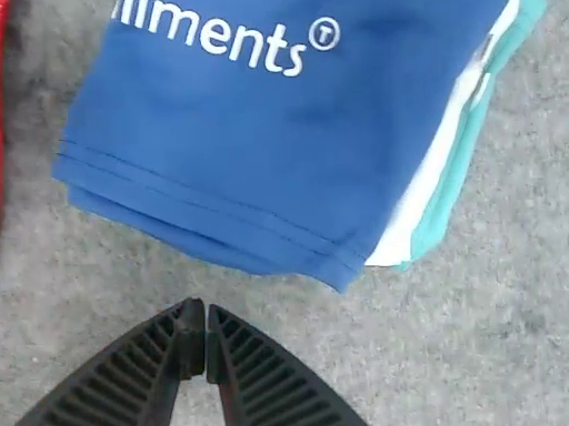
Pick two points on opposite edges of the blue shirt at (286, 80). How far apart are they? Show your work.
True span ≈ 17.4 cm
Edge pixels: (115, 7), (469, 159)
Span in the image = sqrt((469 - 115)^2 + (159 - 7)^2) = 385 px
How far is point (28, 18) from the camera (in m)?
0.234
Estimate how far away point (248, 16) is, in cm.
20.4
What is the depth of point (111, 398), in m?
0.095
